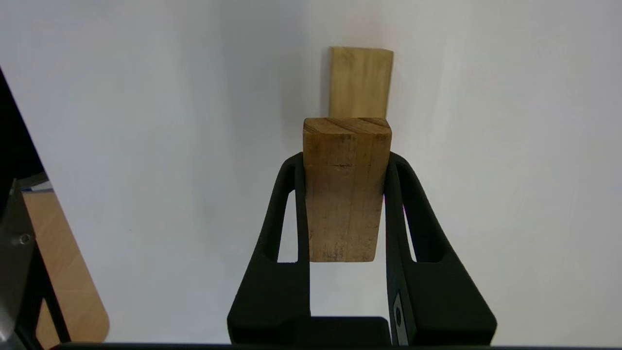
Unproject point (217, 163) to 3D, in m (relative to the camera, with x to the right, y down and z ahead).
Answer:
(-0.048, -0.017, 0.235)

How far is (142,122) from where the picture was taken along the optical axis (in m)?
0.21

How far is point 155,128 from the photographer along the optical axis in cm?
21.8

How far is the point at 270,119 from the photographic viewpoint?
0.22 metres

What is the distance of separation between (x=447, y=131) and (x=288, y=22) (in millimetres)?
132

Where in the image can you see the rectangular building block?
(346, 194)

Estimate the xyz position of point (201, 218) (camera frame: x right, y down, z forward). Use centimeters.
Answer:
(-6.4, 2.6, 25.3)

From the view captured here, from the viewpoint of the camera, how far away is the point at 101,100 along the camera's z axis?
0.668 feet

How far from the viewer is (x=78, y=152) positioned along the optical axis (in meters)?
0.21

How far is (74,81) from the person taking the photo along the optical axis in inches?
7.72

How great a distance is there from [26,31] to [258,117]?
0.504ft

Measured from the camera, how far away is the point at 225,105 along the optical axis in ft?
0.72

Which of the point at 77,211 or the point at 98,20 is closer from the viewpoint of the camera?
the point at 98,20

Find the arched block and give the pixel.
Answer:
[360,80]

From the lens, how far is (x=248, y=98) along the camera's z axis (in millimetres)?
217

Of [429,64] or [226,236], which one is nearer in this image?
[429,64]

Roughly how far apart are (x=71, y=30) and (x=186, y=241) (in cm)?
16.8

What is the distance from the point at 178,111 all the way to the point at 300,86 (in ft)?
0.28
